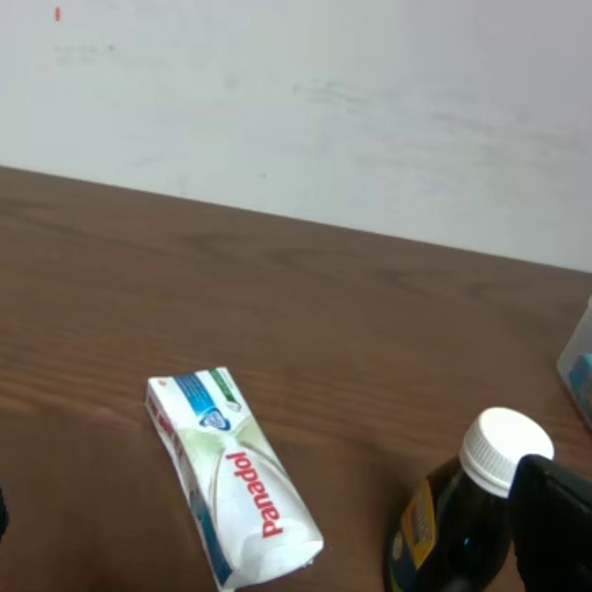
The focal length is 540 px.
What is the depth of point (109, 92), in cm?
55.6
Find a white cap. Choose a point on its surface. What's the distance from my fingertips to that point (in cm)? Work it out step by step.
Where the fingertips would meet: at (240, 486), depth ≈ 9.5 cm
White cap: at (505, 436), depth ≈ 20.6 cm
Ahead = object depth − fingertip depth = 20.6 − 9.5 = 11.1 cm
Right of the fingertips ≈ 10.2 cm
Down from the fingertips ≈ 2.0 cm
Distance = √(ahead² + right² + down²) = √(11.1² + 10.2² + 2.0²) = 15.2 cm
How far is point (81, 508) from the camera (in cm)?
27.1
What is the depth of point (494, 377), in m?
0.432
